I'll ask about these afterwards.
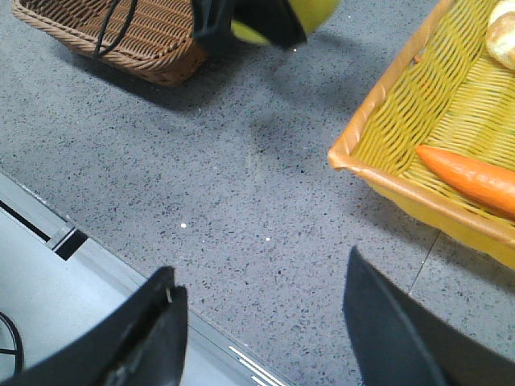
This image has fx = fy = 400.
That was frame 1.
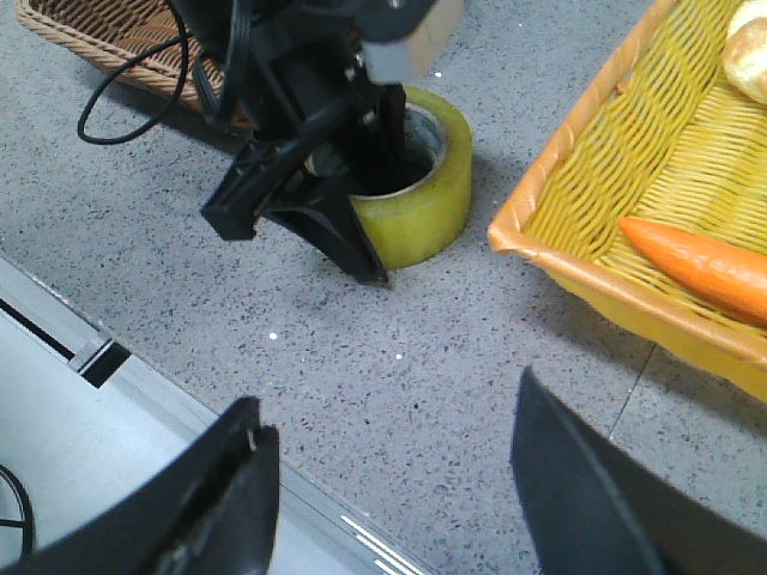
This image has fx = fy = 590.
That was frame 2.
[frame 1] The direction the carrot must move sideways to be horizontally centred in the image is left.
